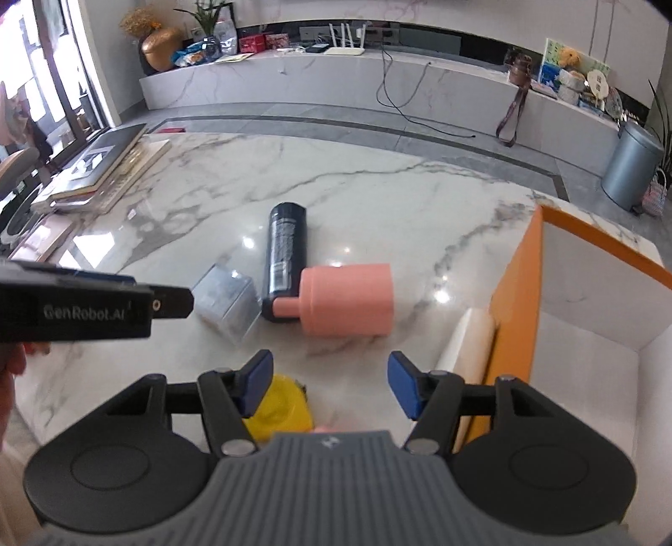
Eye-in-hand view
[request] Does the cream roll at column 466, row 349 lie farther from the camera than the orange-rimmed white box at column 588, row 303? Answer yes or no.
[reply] No.
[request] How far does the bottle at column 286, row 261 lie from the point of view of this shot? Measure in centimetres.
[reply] 28 centimetres.
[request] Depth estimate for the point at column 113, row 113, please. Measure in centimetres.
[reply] 177 centimetres.
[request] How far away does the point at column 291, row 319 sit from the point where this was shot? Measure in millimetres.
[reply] 268 millimetres.
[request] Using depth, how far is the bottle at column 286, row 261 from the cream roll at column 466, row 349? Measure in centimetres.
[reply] 17 centimetres.
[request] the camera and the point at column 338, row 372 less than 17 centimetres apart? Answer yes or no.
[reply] No.
